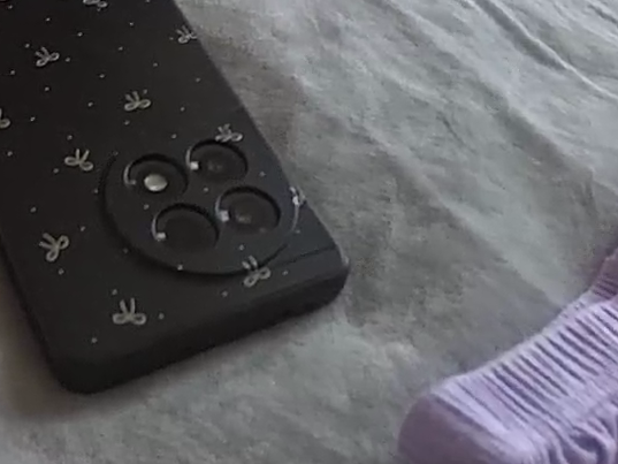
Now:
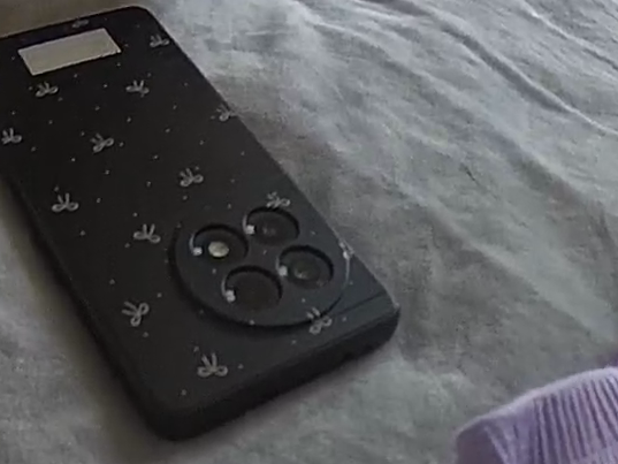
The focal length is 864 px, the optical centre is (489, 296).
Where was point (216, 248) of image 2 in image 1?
[153, 181]
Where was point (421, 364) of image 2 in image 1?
[367, 330]
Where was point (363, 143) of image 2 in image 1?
[333, 80]
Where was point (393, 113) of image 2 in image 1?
[371, 51]
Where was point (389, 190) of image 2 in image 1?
[355, 133]
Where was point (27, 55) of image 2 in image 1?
out of view
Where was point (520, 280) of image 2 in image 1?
[489, 245]
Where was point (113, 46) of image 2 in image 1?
out of view
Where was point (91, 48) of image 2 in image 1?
out of view
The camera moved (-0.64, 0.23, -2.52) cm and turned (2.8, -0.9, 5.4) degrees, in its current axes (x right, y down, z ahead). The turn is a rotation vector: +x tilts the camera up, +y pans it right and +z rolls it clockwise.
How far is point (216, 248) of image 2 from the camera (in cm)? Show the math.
Match in image 1: (153, 181)
Lens distortion: too large to triangulate
Depth by eye ≈ 21.9 cm
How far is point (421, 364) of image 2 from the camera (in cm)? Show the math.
Match in image 1: (367, 330)
Lens distortion: small
Corrected for the turn = (367, 330) rotated by (-2.8, 0.9, -5.4) degrees = (386, 383)
Parallax in x = 386 - 421 = -35 px
Pixels from centre = 386 - 489 = -103 px
Depth = (focal length × move right - pixels from centre × move ahead) / parallax = (864 × (-0.64) - (-103) × (-2.52)) / (-35) = (-552.96 - 259.56) / (-35) = -812.52 / (-35) = 23.2 cm
